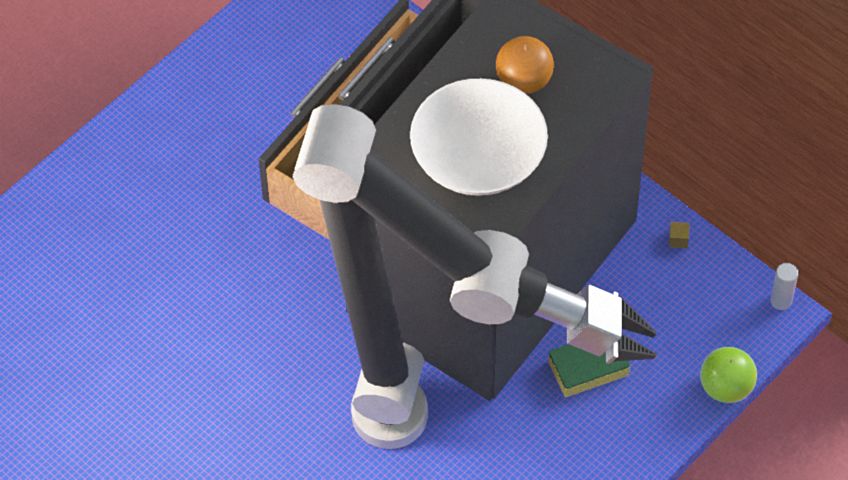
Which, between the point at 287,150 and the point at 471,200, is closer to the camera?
the point at 471,200

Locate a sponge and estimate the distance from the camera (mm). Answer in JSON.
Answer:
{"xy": [583, 369], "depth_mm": 4113}

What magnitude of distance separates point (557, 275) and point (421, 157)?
36.0 centimetres

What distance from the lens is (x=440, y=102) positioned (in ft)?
12.681

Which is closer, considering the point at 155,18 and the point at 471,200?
the point at 471,200

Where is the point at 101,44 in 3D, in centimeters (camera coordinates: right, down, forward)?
(-62.8, -38.1, 535.6)

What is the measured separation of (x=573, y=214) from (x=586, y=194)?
0.114 feet

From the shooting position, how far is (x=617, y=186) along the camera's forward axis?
409.6 cm

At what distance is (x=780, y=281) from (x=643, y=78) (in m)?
0.417

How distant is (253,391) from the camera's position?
162.76 inches

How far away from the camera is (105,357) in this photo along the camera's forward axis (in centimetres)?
416.7

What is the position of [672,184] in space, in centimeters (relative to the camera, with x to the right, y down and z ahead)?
(45.8, -10.2, 507.0)

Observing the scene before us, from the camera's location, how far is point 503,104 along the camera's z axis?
387.5cm

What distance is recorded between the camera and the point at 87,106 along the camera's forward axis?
528.0 centimetres

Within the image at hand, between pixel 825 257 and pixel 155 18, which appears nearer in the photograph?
pixel 825 257

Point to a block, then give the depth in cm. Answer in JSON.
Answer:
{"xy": [679, 235], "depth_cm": 423.8}

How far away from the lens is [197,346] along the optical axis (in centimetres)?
417.5

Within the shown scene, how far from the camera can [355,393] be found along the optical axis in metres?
3.993

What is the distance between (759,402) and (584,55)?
1183mm
